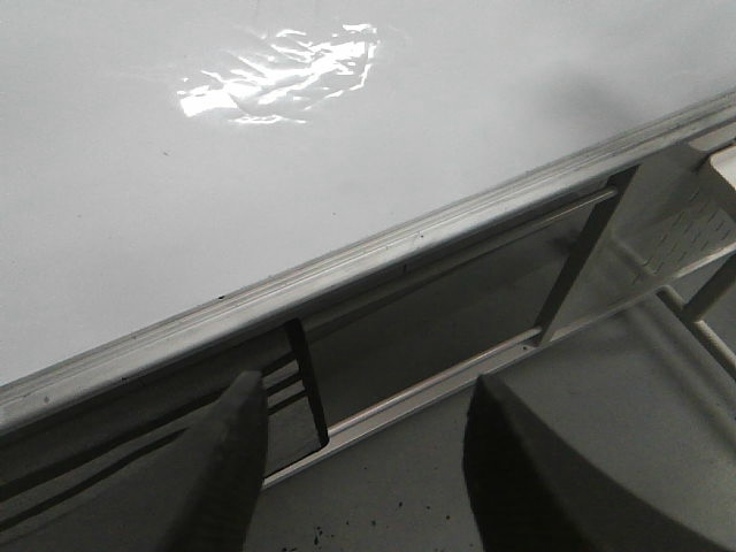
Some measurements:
Can you tell if the point at x=108, y=132 is closer to the camera than the point at x=222, y=518? (yes/no)
no
Can you tell if the point at x=108, y=413 is closer to the camera than the point at x=8, y=285? (yes/no)
no
Can you tell if the point at x=449, y=110 is closer to the camera than the point at x=276, y=409? (yes/no)
yes
